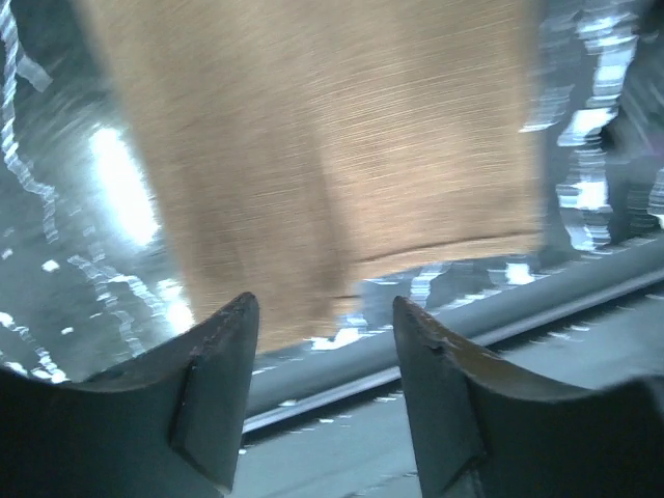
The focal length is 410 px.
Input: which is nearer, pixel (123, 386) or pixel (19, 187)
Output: pixel (123, 386)
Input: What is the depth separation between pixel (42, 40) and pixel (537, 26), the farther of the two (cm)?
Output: 3.9
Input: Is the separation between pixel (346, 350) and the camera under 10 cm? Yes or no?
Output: no
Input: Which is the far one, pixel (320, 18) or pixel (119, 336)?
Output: pixel (119, 336)
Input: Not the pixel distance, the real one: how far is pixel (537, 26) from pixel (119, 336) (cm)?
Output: 22.8
